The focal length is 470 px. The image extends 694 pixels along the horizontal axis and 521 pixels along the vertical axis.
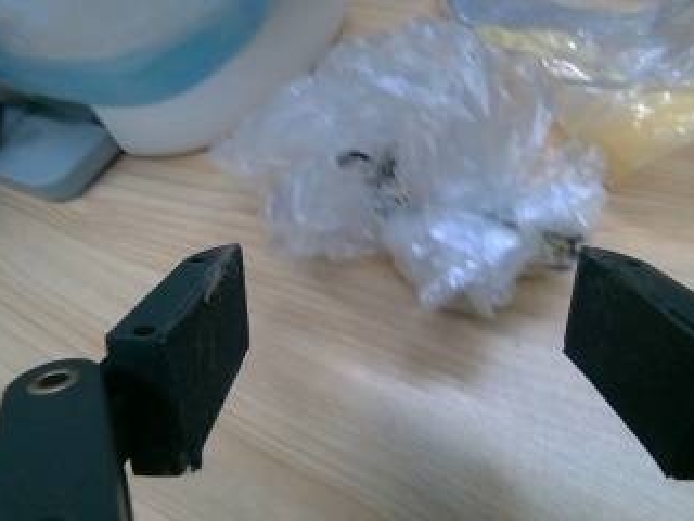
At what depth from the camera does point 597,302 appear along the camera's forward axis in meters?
0.09

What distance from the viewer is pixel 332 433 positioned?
0.14m

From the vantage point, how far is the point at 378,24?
0.27 meters

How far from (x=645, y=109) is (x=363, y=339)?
133mm

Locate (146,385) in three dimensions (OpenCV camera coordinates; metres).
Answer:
(-0.028, 0.018, 0.067)

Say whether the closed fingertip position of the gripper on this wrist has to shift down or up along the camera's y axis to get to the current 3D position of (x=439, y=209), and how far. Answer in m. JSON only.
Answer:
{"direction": "up", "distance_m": 0.021}

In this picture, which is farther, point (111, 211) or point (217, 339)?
point (111, 211)

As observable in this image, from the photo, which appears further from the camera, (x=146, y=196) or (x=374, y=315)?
(x=146, y=196)

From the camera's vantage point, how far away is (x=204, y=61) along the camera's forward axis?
0.603 ft

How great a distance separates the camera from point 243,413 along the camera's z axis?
0.14 metres

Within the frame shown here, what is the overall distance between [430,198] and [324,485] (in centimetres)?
8.6

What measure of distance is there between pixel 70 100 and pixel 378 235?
13.8cm

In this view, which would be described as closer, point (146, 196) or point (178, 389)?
point (178, 389)

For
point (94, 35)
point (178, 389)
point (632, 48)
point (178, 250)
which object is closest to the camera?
point (178, 389)

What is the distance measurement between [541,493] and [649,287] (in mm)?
74

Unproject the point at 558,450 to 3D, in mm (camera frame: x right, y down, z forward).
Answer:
(59, 53, 128)

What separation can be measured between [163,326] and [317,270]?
106 mm

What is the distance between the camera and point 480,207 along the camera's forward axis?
0.437ft

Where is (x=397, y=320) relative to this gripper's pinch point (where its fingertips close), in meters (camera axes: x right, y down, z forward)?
(0.003, 0.013, 0.045)

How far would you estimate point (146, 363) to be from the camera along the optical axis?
2.61 inches

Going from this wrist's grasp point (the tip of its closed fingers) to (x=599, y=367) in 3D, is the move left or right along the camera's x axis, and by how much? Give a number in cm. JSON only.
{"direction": "right", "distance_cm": 3.3}

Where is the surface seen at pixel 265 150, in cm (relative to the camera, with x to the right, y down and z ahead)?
(-2.7, -3.7, 15.9)

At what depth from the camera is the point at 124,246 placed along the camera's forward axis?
18.7 centimetres

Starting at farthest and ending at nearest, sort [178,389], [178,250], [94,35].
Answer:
[178,250], [94,35], [178,389]

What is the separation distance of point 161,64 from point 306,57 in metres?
0.08

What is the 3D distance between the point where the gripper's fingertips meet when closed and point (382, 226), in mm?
39

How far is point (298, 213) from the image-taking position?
0.15 meters
